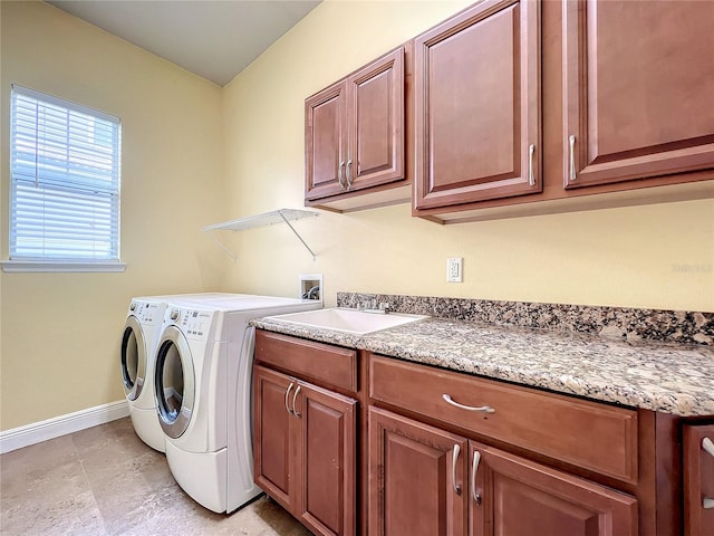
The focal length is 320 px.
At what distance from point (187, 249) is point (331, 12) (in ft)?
7.12

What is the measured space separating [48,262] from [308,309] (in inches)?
70.9

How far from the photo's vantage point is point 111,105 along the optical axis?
95.4 inches

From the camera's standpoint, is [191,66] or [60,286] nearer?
[60,286]

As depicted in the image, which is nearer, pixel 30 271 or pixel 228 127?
pixel 30 271

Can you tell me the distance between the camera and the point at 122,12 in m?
2.19

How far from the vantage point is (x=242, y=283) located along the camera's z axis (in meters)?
2.83

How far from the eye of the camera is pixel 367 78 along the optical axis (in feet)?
4.79

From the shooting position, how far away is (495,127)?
1084 millimetres

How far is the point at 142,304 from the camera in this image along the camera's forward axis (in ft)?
7.02

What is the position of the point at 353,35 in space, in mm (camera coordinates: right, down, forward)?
(-24, -1421, 1935)

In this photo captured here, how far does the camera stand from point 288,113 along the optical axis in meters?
2.39

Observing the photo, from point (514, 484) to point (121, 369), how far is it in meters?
2.74

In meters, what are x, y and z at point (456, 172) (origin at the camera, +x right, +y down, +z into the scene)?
(0.37, -0.35, 1.18)

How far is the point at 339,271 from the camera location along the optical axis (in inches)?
79.3

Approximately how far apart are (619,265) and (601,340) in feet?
0.92

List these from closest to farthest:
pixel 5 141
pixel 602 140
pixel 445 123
pixel 602 140, pixel 445 123, pixel 5 141

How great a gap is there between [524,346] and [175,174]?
9.73 feet

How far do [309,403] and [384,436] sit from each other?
36 cm

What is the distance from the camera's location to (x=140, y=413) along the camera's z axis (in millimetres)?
2102

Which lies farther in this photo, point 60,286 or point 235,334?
point 60,286

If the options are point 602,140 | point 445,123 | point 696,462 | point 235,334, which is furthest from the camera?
point 235,334

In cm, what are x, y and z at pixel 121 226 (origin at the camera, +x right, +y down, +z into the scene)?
(-183, -32, 246)
